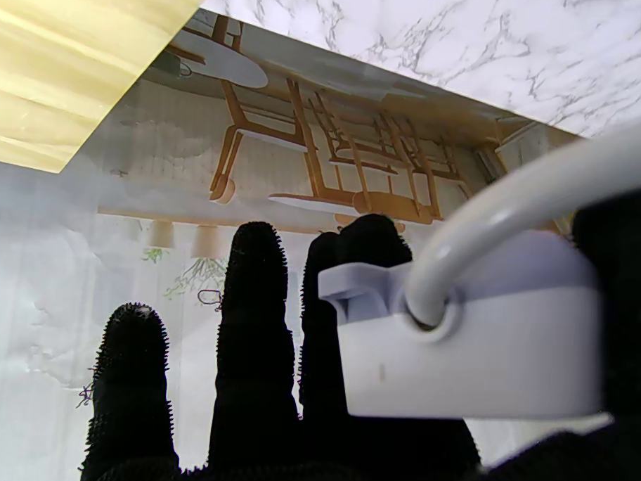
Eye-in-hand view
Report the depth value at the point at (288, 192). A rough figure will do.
63 cm

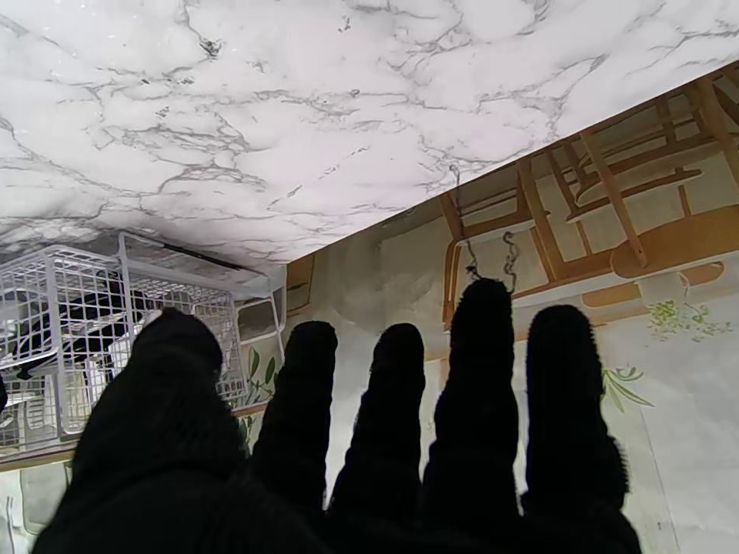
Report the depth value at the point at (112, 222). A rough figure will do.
35 cm

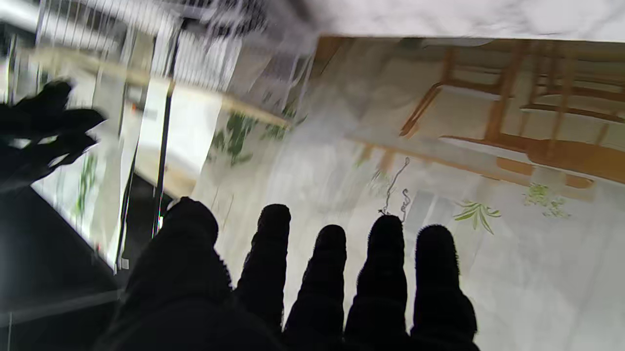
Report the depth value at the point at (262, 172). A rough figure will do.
85 cm

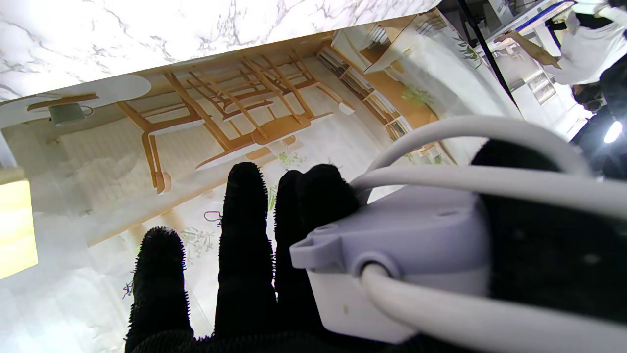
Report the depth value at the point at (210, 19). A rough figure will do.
35 cm

